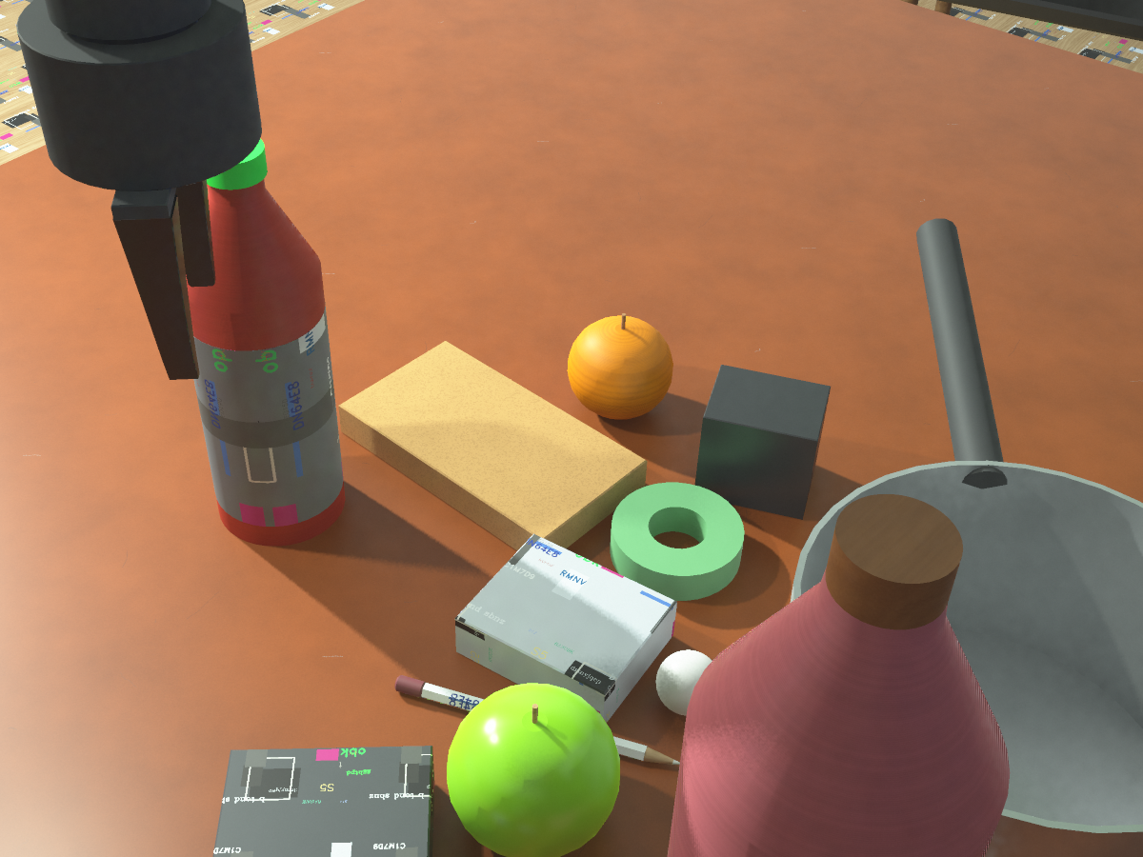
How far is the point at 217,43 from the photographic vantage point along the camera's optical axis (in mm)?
457

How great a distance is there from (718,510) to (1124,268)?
0.420 meters

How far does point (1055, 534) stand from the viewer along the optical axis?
66.0 centimetres

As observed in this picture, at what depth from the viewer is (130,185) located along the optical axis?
471 millimetres

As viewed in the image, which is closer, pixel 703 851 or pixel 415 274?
pixel 703 851

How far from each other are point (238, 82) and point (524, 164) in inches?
23.84

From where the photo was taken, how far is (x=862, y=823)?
342 millimetres

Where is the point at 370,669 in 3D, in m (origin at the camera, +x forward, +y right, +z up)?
(0.687, -0.100, -0.120)

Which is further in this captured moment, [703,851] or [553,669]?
[553,669]

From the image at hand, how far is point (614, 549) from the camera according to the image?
73.9 cm

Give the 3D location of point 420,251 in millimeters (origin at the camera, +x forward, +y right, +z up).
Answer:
(972, -106, 124)

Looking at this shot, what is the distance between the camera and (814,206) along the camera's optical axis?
1035mm

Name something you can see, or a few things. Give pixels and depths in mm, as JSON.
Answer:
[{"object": "block", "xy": [761, 440], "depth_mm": 750}]

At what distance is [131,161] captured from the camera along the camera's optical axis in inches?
18.31

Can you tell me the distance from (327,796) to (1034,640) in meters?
0.360

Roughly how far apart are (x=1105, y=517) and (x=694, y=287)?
0.375 metres

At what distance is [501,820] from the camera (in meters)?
0.570

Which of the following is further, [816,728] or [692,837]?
[692,837]
